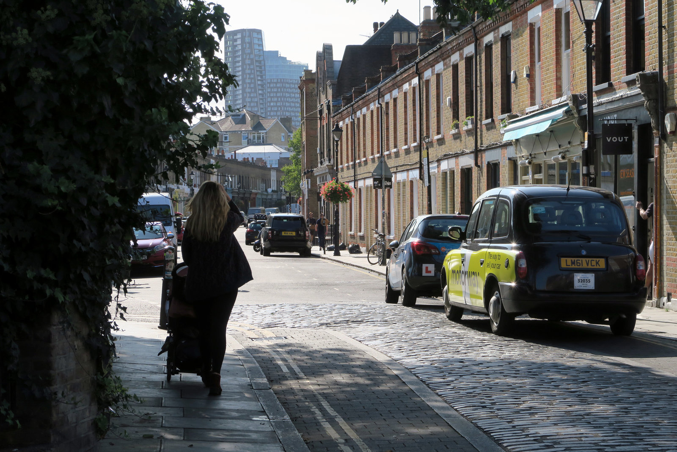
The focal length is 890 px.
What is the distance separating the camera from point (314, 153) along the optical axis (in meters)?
77.8

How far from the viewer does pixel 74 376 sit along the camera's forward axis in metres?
5.23

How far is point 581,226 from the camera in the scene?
427 inches

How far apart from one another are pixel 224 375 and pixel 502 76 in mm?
19017

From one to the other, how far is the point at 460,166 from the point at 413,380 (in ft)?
71.2

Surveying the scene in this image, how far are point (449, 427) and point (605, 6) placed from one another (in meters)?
14.7

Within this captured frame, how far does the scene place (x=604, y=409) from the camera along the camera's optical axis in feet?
22.1

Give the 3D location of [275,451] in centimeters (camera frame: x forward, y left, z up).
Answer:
(554, 39, -141)

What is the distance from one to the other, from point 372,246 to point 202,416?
1005 inches

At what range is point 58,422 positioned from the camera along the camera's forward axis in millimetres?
5043

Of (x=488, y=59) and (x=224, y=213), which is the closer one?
(x=224, y=213)

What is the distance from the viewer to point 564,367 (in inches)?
345

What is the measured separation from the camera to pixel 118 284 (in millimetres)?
5707

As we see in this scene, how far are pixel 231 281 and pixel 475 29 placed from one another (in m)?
21.9

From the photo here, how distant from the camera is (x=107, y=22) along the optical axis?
15.9 ft

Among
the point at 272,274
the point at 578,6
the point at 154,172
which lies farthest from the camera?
the point at 272,274

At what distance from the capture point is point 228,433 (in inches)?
235

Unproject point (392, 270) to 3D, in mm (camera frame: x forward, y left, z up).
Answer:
(16625, -1002, -832)

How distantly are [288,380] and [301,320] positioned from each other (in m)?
5.34

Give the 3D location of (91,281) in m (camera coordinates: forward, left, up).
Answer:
(5.13, 1.43, -0.32)

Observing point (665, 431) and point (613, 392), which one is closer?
point (665, 431)

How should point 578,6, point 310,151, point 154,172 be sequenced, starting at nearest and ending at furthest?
1. point 154,172
2. point 578,6
3. point 310,151

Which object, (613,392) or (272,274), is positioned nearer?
(613,392)
